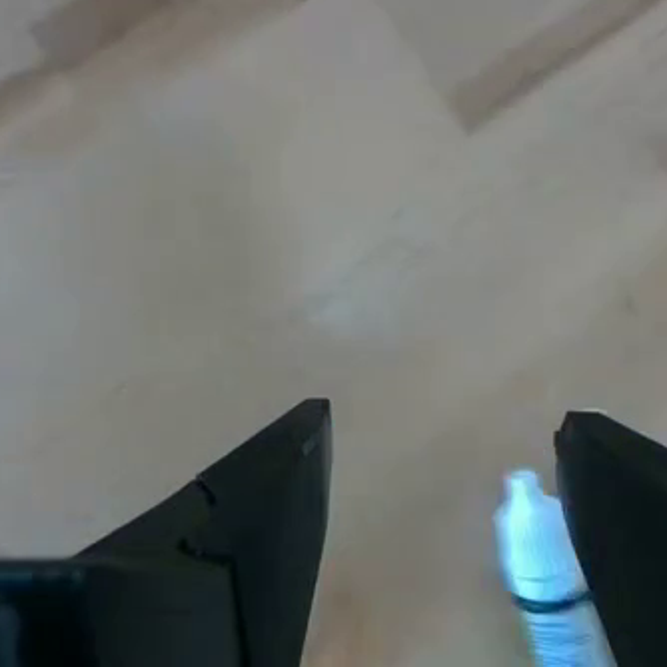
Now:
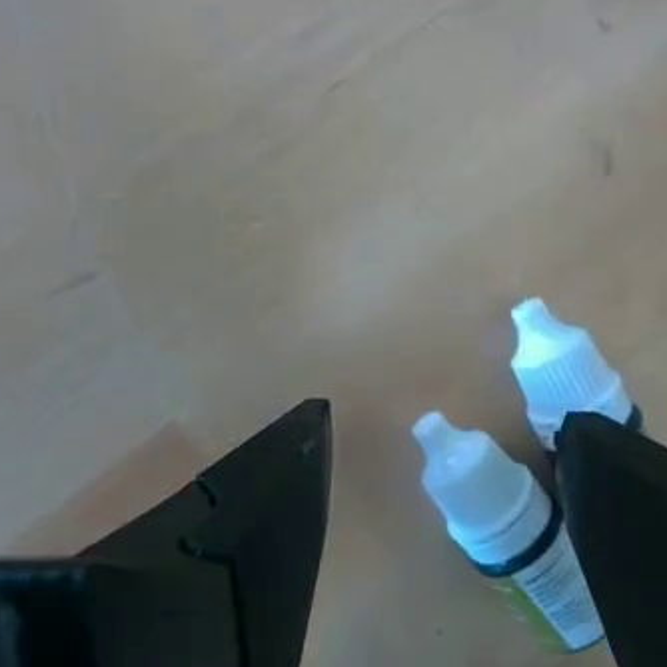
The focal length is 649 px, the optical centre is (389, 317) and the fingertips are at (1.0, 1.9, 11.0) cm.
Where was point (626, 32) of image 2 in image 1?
[645, 203]
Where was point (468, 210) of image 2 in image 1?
[516, 350]
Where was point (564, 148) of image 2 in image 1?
[593, 298]
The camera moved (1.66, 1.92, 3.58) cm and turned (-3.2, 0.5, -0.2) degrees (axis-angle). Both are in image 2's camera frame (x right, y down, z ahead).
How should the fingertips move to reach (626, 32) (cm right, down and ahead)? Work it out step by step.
Same point in image 1: (645, 203)
Lens distortion: small
Without the rotation = (645, 203) rotated by (3.2, -0.5, 0.2) degrees = (642, 167)
Disparity in y = 167 − 32 = 135 px
Pixels from centre = 167 − 317 = -150 px
Depth = (focal length × move down − pixels from centre × move ahead) ÷ disparity = (649 × 1.92 − (-150) × 3.58) ÷ 135 = (1246.08 − (-537)) ÷ 135 = 1783.08 ÷ 135 = 13.2 cm
Right of the camera = (x − centre x) × depth ÷ focal length = (626 − 389) × 13.2 ÷ 649 = 4.8 cm
Down from the camera = (y − centre y) × depth ÷ focal length = (32 − 317) × 13.2 ÷ 649 = -5.8 cm
Offset = (right, down, depth) − fingertips = (4.8, -5.8, 13.2) − (1.0, 1.9, 11.0) = (3.8, -7.7, 2.2) cm
If I closed now, would that point be between the fingertips? no
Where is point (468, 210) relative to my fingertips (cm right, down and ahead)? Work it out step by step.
Same point in image 1: (516, 350)
Lens distortion: small
Without the rotation = (516, 350) rotated by (3.2, -0.5, 0.2) degrees = (510, 314)
Disparity in y = 314 − 210 = 104 px
Pixels from centre = 314 − 317 = -3 px
Depth = (focal length × move down − pixels from centre × move ahead) ÷ disparity = (649 × 1.92 − (-3) × 3.58) ÷ 104 = (1246.08 − (-10.74)) ÷ 104 = 1256.82 ÷ 104 = 12.1 cm
Right of the camera = (x − centre x) × depth ÷ focal length = (468 − 389) × 12.1 ÷ 649 = 1.5 cm
Down from the camera = (y − centre y) × depth ÷ focal length = (210 − 317) × 12.1 ÷ 649 = -2.0 cm
Offset = (right, down, depth) − fingertips = (1.5, -2.0, 12.1) − (1.0, 1.9, 11.0) = (0.5, -3.9, 1.1) cm
If I closed now, would that point be between the fingertips? no
